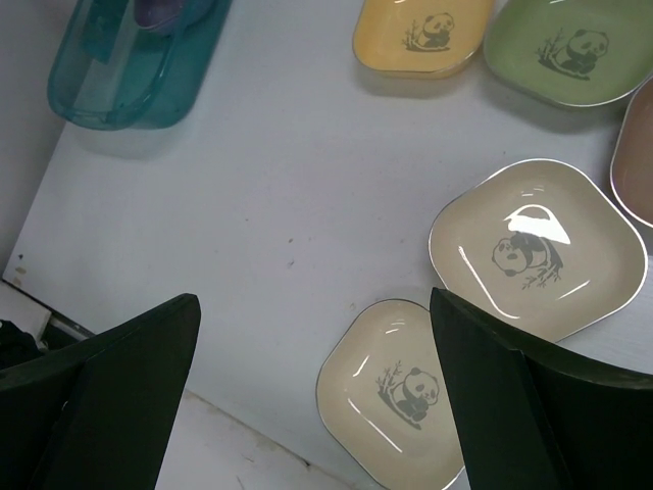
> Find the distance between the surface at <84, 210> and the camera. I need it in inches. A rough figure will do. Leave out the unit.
25
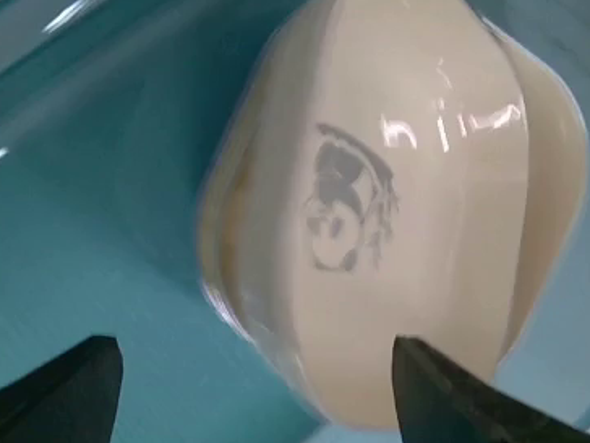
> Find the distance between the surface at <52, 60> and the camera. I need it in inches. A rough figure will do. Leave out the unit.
9
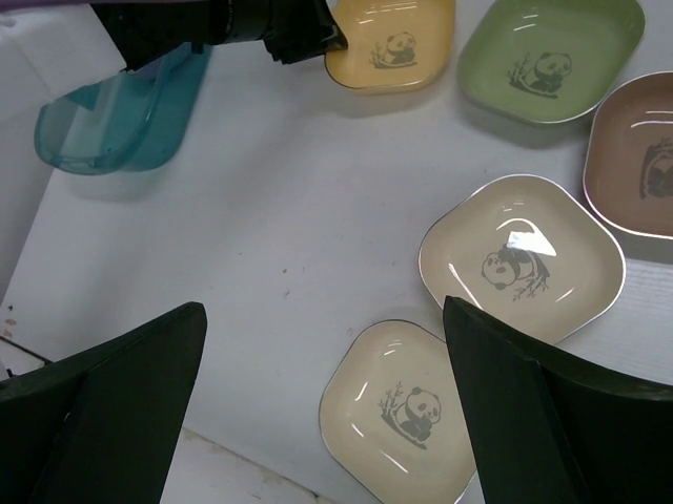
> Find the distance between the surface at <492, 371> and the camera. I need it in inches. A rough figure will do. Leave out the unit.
4
